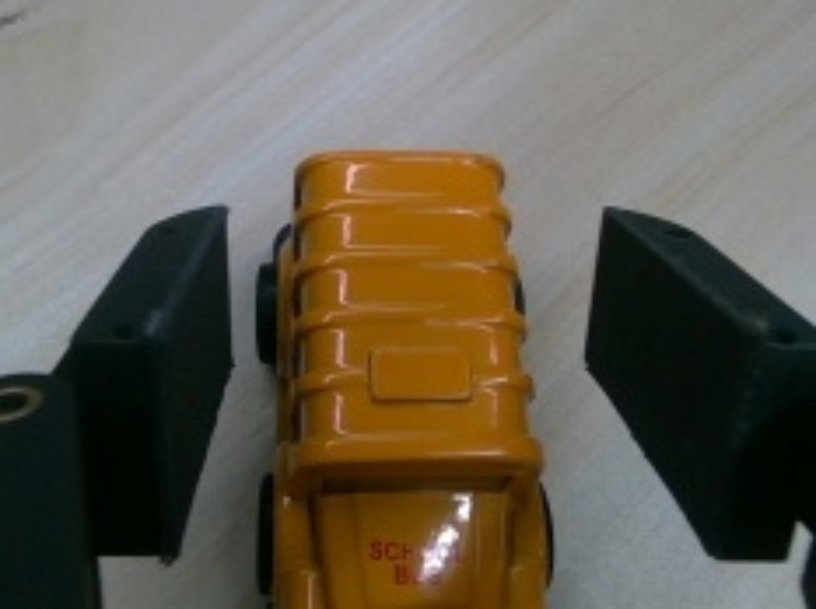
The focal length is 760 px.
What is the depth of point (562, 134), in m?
0.153
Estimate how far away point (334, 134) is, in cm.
15.1
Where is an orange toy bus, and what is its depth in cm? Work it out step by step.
Position in the image: (408, 386)
Edge pixels: (281, 392), (530, 392)
Span in the image = 530 - 281 = 249 px
Actual span ~ 2.7 cm
Distance = focal length * actual span / span in the image = 760 * 2.7 / 249 = 8.2 cm
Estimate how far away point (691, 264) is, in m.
0.080
